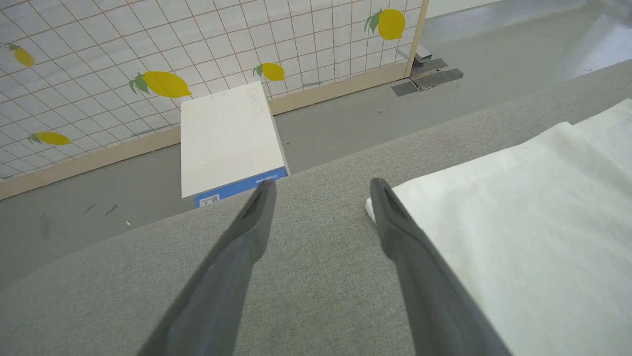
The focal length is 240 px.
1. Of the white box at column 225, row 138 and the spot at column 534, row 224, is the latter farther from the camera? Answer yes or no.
No
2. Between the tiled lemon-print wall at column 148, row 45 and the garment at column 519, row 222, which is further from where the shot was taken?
I think the tiled lemon-print wall.
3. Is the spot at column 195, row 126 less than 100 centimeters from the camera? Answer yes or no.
Yes
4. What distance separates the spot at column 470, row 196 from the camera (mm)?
Approximately 199 millimeters.
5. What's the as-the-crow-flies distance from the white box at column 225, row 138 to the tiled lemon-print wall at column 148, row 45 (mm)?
Looks like 248 millimeters.
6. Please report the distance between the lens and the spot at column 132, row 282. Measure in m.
Looks like 0.198 meters.
